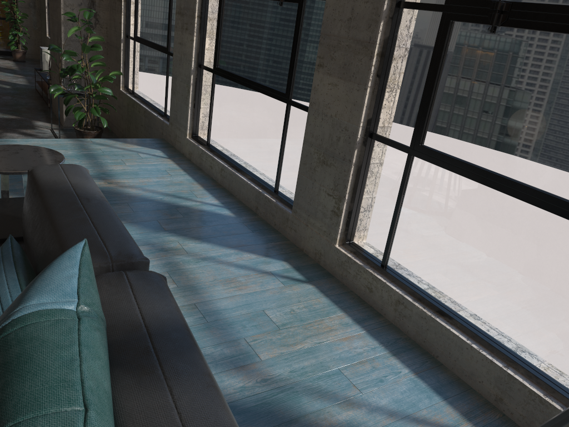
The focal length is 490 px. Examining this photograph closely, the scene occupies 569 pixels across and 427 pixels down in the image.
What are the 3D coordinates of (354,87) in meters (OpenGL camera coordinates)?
(0.36, 0.64, -2.50)

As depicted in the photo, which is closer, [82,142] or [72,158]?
[72,158]

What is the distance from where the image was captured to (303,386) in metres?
1.91

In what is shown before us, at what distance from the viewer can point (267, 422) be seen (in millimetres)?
1717

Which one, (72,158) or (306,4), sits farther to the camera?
(72,158)

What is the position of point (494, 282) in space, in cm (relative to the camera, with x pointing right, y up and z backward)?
(85, -28, -200)

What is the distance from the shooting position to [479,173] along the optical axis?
2006 millimetres

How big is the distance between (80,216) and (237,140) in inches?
95.6

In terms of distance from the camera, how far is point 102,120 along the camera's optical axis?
555 cm

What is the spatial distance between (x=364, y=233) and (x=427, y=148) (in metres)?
0.62

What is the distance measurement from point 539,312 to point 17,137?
5.83 metres

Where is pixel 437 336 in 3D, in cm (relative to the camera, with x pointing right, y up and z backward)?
(68, -54, -218)

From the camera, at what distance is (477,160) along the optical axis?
6.63 ft

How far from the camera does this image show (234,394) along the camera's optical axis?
71.6 inches

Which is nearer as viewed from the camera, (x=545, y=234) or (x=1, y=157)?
(x=545, y=234)

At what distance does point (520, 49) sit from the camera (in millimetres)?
1825

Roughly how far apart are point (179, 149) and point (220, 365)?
303 centimetres

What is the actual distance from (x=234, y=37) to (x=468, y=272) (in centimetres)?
251

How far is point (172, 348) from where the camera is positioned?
37.8 inches

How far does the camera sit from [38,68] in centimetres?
833

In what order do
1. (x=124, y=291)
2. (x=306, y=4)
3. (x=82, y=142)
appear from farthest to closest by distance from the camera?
(x=82, y=142)
(x=306, y=4)
(x=124, y=291)

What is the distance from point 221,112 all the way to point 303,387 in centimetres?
261

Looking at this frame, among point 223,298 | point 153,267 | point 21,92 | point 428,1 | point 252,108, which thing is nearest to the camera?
point 428,1
